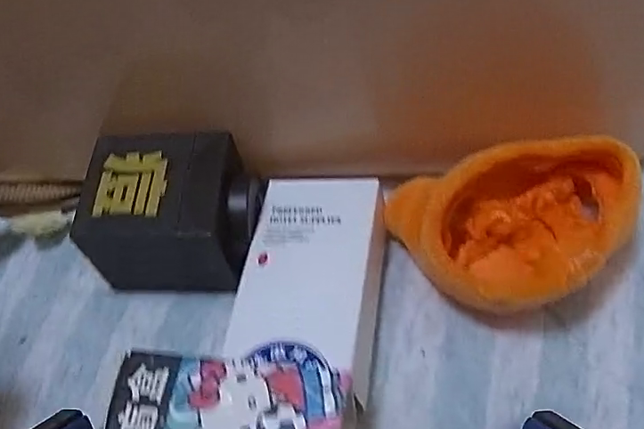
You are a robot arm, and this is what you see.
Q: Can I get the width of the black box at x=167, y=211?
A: Measured across, the black box at x=167, y=211 comes to 1.8 inches.
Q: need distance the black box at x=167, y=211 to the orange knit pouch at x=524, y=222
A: The 3D distance between the black box at x=167, y=211 and the orange knit pouch at x=524, y=222 comes to 3.4 inches.
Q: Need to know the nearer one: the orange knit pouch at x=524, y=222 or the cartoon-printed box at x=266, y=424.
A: Of the orange knit pouch at x=524, y=222 and the cartoon-printed box at x=266, y=424, the lower depth value goes to the cartoon-printed box.
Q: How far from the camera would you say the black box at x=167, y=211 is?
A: The distance from the camera to the black box at x=167, y=211 comes out to 6.3 inches.
